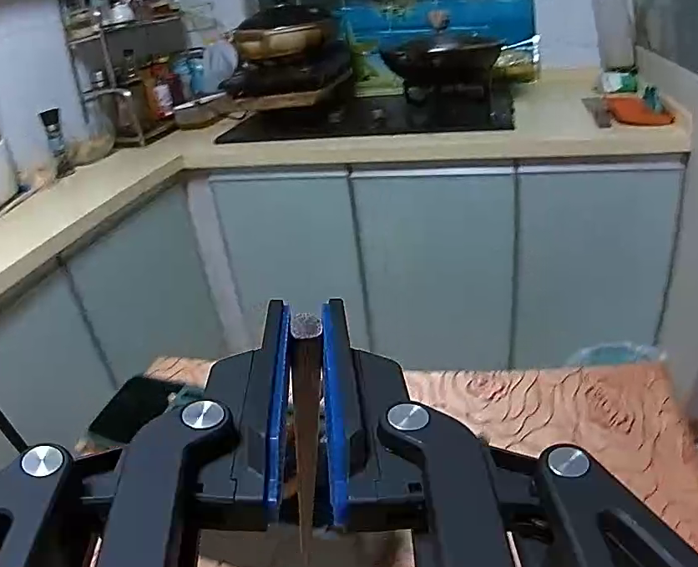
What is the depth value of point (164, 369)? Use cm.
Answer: approx. 67 centimetres
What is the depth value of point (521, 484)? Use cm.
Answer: approx. 8 centimetres
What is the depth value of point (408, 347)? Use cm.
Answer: approx. 134 centimetres
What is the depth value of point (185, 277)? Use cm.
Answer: approx. 130 centimetres
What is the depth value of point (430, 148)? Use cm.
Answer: approx. 104 centimetres
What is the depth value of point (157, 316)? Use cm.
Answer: approx. 120 centimetres
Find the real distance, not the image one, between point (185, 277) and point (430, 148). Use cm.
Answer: approx. 70 centimetres
